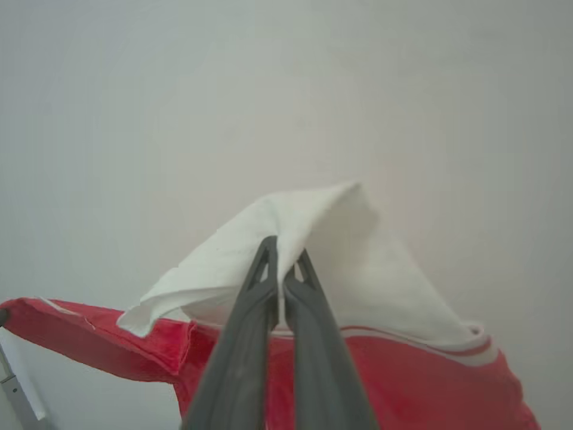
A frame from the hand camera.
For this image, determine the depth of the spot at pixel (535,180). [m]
The depth is 0.255 m.
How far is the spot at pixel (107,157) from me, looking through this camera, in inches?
The spot at pixel (107,157) sits about 17.3 in away.
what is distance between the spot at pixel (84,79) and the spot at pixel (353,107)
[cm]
Roughly 39.0 cm.
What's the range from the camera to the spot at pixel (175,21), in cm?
It's about 36.6 cm away.
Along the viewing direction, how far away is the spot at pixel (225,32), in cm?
It's roughly 34.8 cm from the lens.
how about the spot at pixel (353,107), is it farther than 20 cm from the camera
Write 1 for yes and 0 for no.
1
